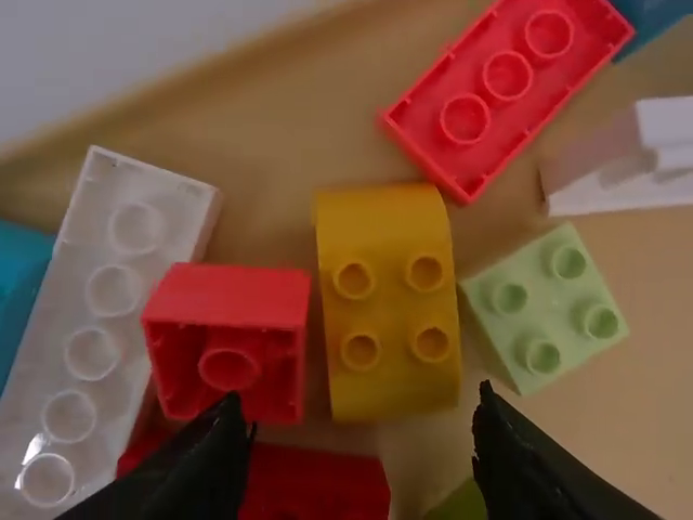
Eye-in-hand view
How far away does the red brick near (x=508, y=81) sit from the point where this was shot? The red brick near (x=508, y=81) sits about 0.112 m away.
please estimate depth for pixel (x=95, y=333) About 0.103 m from the camera.
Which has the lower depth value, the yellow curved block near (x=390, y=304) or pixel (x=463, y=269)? Should be the yellow curved block near (x=390, y=304).
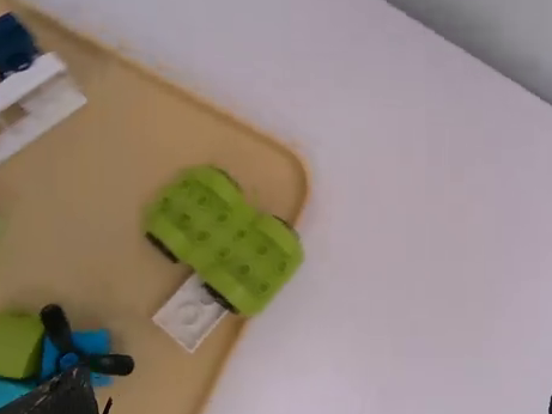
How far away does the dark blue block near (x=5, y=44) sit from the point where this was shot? The dark blue block near (x=5, y=44) sits about 0.294 m away.
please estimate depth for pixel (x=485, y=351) About 0.326 m from the camera.
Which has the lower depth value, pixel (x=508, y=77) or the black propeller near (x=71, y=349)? Should be the black propeller near (x=71, y=349).
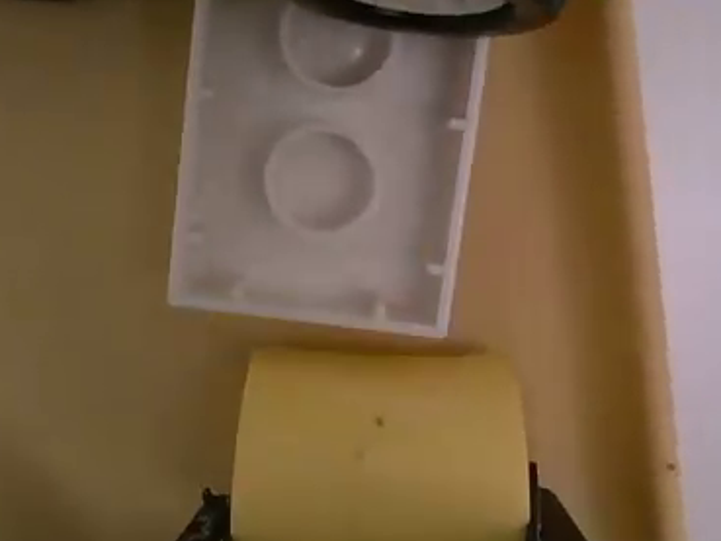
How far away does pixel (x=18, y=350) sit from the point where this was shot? Pixel (x=18, y=350) sits about 0.104 m away.
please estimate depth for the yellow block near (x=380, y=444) About 0.083 m from the camera.
